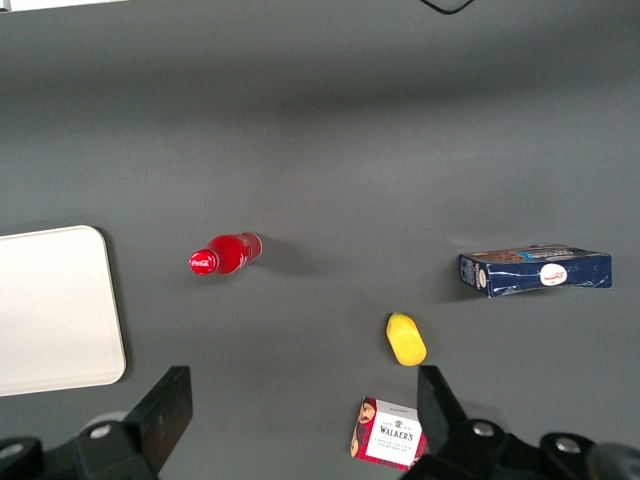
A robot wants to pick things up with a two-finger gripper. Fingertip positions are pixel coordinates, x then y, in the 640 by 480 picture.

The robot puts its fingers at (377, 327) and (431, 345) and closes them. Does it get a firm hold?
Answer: Yes

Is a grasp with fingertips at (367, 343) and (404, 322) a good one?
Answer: No

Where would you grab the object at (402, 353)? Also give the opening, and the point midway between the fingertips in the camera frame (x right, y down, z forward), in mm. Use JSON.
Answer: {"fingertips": [[383, 344], [423, 327]], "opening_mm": 65, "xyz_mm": [120, 146, 589]}

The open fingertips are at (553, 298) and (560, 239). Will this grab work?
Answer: Yes

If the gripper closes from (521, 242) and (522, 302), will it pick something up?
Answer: Yes

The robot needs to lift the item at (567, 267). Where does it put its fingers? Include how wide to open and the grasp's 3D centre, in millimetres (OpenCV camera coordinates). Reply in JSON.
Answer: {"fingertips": [[535, 300], [541, 240]], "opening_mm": 79, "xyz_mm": [280, 39, 501]}

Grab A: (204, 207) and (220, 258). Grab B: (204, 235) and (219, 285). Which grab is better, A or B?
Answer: B

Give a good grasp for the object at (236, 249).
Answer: [[209, 291], [223, 231]]

